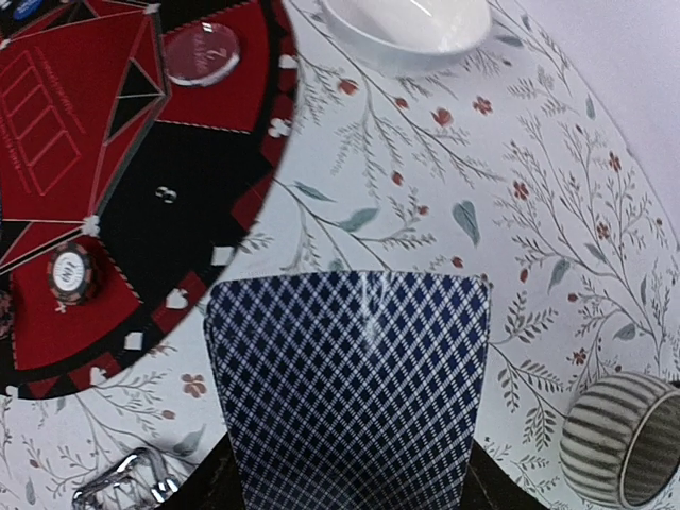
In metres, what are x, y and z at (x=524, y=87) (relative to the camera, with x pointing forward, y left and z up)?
(0.264, -0.158, 0.143)

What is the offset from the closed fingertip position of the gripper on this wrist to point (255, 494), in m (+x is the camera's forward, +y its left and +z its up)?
(-0.030, 0.020, 0.001)

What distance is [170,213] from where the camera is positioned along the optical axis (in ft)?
0.724

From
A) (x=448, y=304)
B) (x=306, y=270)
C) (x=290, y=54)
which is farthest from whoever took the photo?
(x=290, y=54)

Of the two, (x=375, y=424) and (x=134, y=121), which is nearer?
(x=375, y=424)

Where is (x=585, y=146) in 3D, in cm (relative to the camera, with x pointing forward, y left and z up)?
(26.2, -21.7, 9.5)

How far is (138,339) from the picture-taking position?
8.09 inches

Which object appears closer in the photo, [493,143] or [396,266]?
[396,266]

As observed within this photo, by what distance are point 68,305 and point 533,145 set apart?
1.222 feet

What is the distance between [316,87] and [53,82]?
242 mm

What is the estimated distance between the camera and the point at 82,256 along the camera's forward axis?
194mm

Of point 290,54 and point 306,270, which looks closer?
point 306,270

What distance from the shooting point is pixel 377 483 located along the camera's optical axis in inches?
2.51

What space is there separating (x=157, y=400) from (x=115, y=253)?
0.334ft

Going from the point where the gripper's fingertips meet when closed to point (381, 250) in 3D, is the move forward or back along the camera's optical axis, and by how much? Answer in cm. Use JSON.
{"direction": "forward", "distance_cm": 13.7}

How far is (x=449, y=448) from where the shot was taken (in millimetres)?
62

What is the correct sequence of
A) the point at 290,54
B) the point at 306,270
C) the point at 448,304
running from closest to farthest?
the point at 448,304 < the point at 306,270 < the point at 290,54

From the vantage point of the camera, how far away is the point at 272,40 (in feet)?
0.810

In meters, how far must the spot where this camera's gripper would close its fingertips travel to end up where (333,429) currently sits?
0.036

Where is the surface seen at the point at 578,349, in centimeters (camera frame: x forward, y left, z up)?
(23.2, -18.3, -7.4)

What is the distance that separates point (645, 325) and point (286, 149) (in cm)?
33.8

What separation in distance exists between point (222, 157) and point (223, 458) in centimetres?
20.1

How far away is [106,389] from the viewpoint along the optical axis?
0.655 feet

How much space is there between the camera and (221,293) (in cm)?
5.9

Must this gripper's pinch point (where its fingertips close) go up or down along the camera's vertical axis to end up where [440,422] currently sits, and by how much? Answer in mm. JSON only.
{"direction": "up", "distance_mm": 21}

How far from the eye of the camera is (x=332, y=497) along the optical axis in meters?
0.066

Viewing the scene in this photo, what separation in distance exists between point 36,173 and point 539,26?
0.482 m
